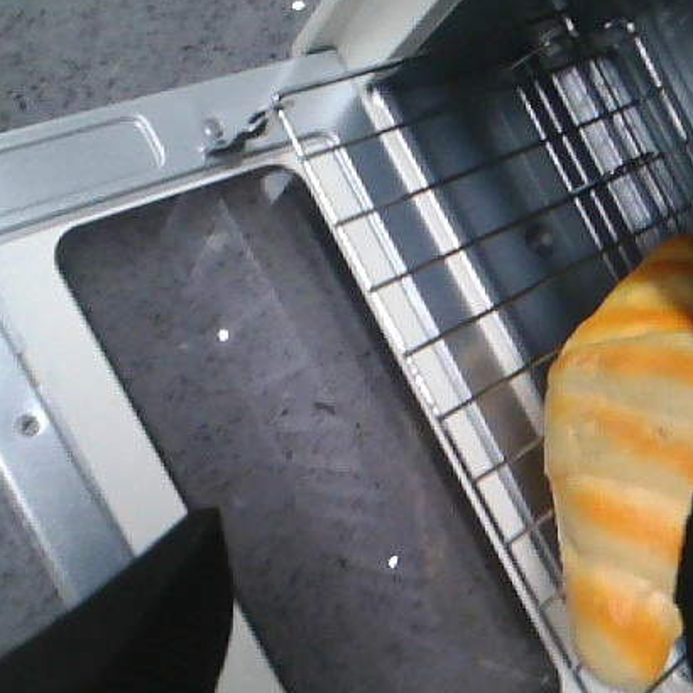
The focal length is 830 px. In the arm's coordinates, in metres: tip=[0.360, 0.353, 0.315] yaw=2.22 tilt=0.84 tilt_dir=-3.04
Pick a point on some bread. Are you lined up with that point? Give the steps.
Bread: at (654, 406)
Going straight down, the gripper lands at: (175, 606)
Gap right in the picture ≈ 0.109 m
Gap up in the picture ≈ 0.051 m
Picture right, in the arm's axes = (cos(yaw), sin(yaw)) = (cos(2.22), sin(2.22)) = (-0.605, 0.797)
Picture up, in the arm's axes = (-sin(yaw), cos(yaw)) = (-0.797, -0.605)
Move = gap right × picture right + gap up × picture up = 0.109 × (-0.605, 0.797) + 0.051 × (-0.797, -0.605) = (-0.107, 0.056) m
Target = tip + move = (0.360, 0.353) + (-0.107, 0.056) = (0.253, 0.409) m
Length of the move = √((-0.107)² + 0.056²) = 0.121 m
Lined up (within 0.02 m)? 0.121 ≥ 0.02, so no
